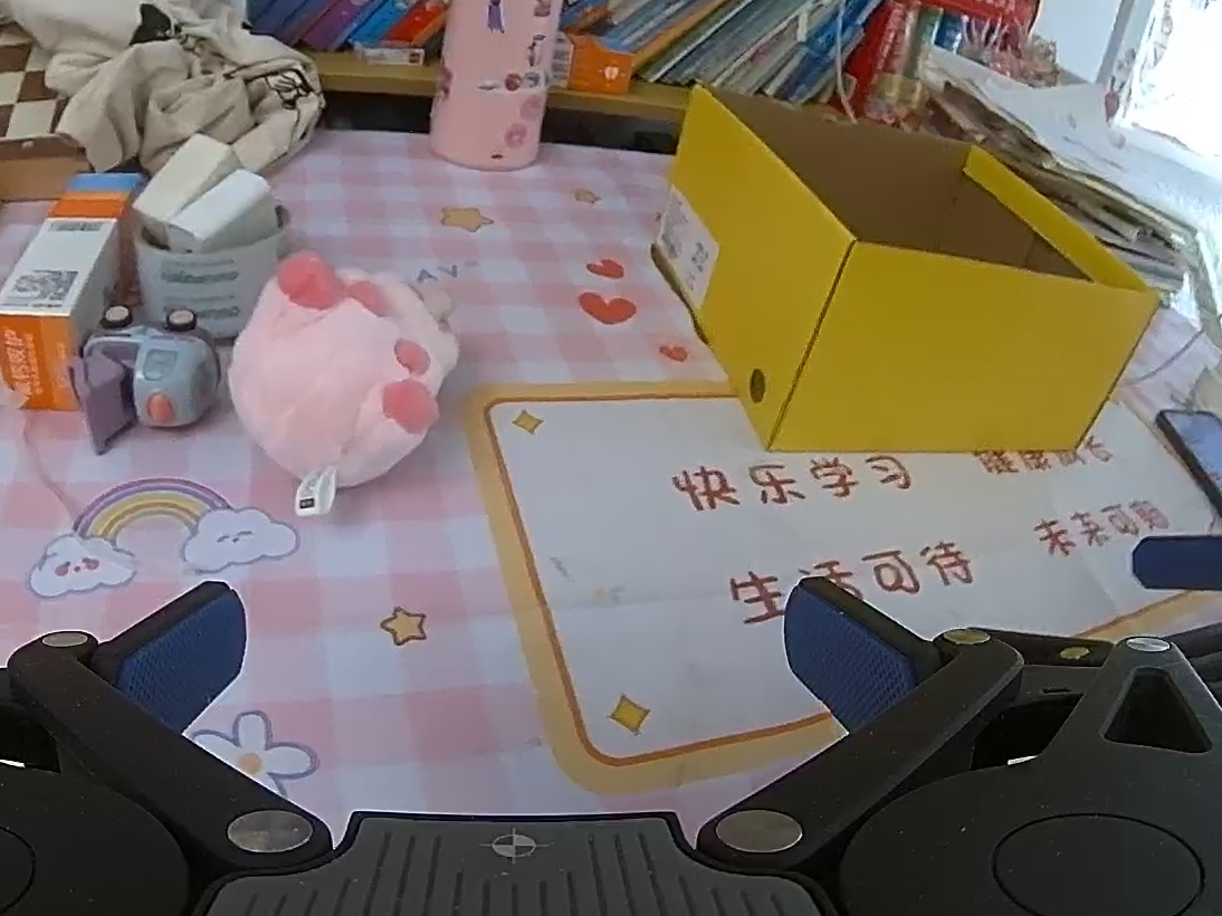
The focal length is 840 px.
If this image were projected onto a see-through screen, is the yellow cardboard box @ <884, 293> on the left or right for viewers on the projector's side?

right

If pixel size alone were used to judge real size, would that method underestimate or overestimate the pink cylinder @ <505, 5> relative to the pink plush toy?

underestimate

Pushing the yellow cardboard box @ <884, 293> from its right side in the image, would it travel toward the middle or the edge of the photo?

the middle

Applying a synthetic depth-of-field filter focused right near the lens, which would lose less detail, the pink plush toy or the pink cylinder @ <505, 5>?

the pink plush toy

